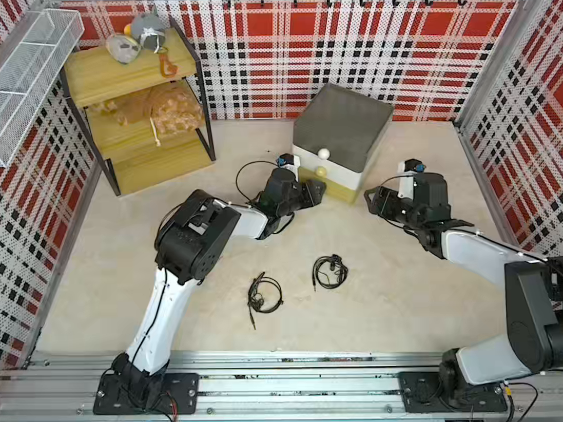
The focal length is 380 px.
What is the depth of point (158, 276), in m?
0.614
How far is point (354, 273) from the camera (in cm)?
91.7
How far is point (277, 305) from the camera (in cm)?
85.9
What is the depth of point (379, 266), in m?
0.925
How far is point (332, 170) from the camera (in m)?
0.952
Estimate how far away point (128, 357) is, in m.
0.648
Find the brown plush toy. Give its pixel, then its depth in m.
(172, 109), 0.899 m
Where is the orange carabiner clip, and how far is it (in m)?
(173, 71), 0.870 m
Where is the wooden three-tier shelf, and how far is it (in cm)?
(143, 125), 96.8 cm
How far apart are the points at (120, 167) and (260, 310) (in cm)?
59.5
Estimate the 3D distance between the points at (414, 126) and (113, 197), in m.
0.968
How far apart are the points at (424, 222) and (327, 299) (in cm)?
30.3
